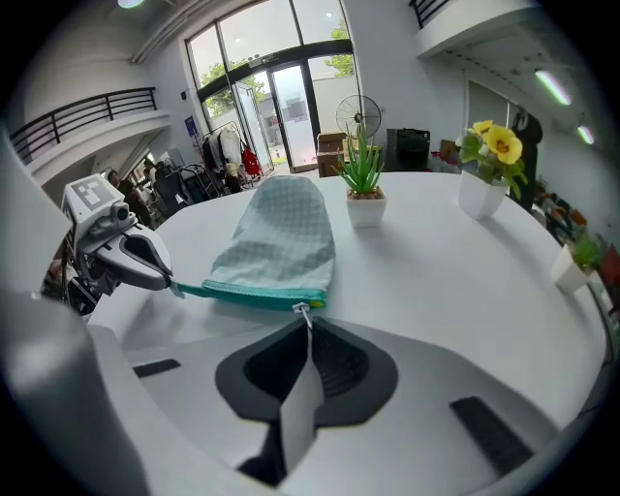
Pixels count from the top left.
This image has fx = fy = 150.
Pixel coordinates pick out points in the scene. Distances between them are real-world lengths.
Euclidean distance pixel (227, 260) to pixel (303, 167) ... 138in
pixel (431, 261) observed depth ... 5in
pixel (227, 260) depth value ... 6in
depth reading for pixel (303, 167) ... 124in
